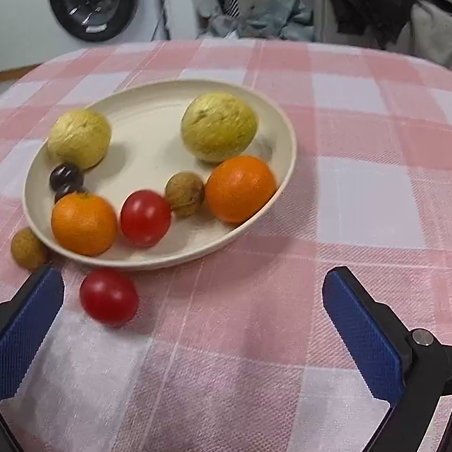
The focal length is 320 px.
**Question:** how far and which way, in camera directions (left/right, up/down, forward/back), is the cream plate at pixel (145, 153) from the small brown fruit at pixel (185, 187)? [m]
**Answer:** Left by 0.033 metres, then up by 0.026 metres, then forward by 0.067 metres

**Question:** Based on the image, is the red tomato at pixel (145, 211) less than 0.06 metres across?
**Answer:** Yes

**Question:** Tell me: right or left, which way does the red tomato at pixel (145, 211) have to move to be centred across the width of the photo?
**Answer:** Right

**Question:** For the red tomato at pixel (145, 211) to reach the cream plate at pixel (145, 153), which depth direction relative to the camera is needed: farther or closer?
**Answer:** Farther

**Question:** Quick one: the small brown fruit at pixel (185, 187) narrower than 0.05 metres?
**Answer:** Yes

